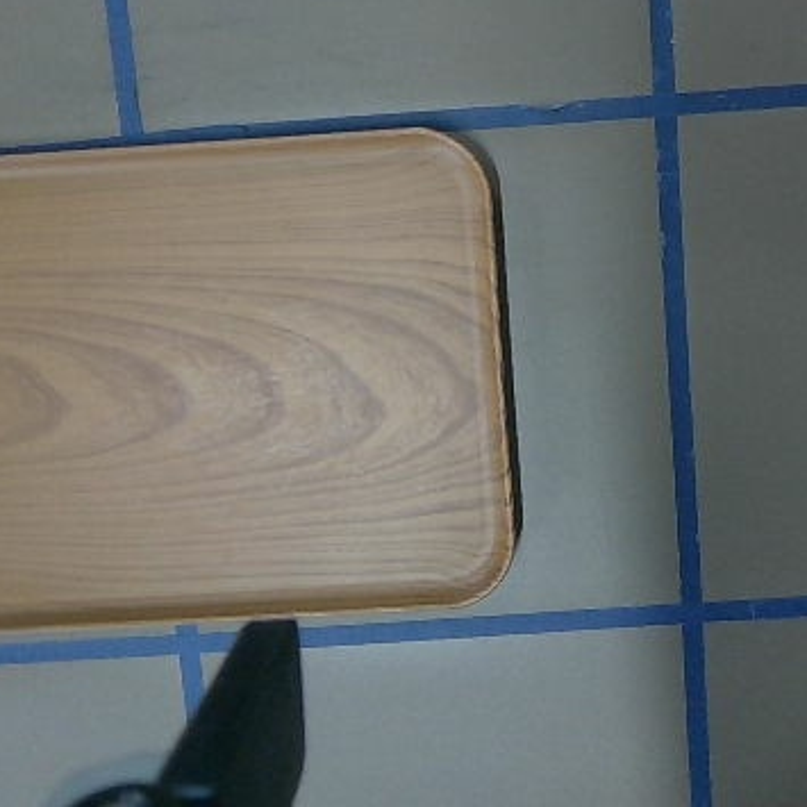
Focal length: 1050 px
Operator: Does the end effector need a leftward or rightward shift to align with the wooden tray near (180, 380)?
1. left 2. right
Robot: 1.
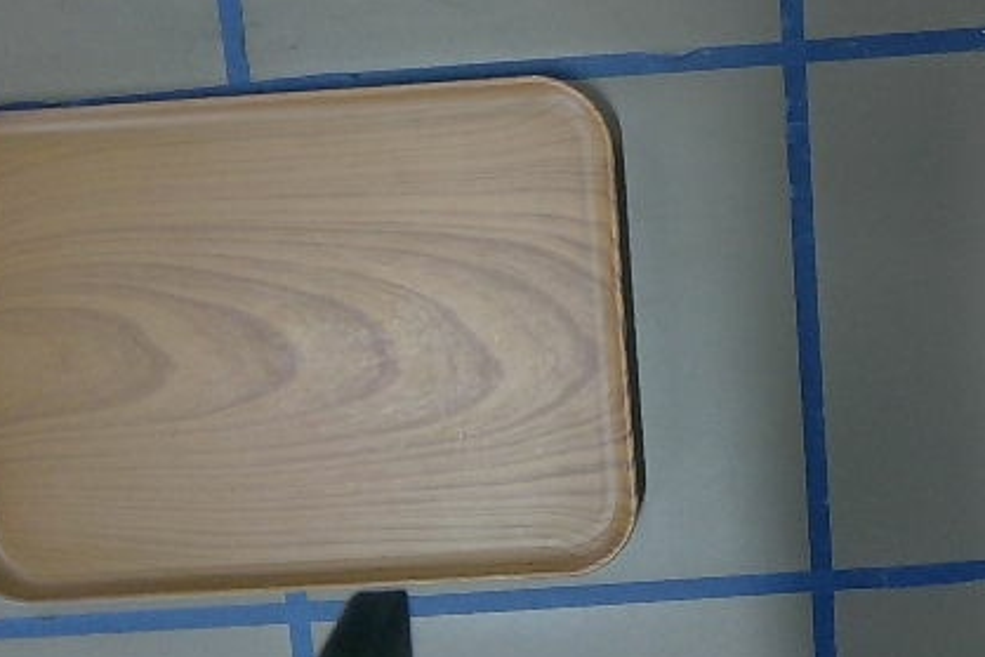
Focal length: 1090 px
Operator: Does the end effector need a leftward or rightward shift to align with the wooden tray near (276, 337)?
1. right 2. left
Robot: 2.
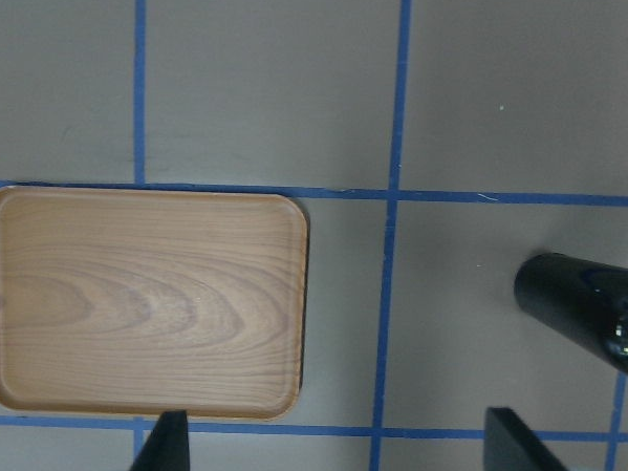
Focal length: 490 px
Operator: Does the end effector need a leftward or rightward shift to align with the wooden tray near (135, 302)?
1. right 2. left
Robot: 2.
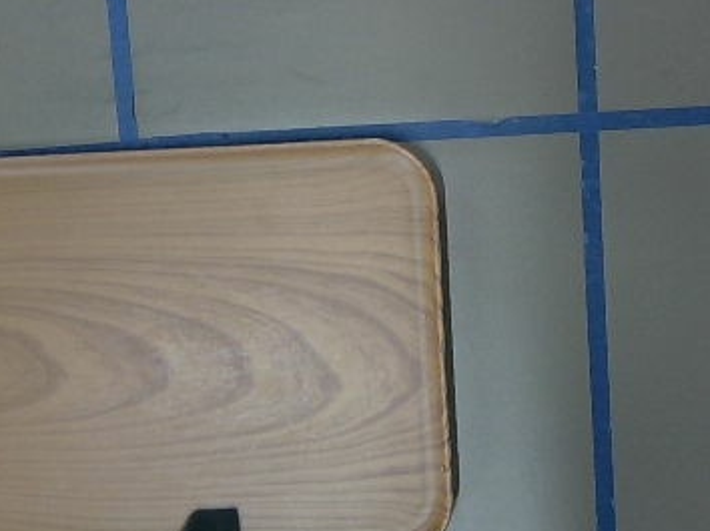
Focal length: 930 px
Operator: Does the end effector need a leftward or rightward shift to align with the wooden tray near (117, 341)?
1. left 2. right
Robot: 1.
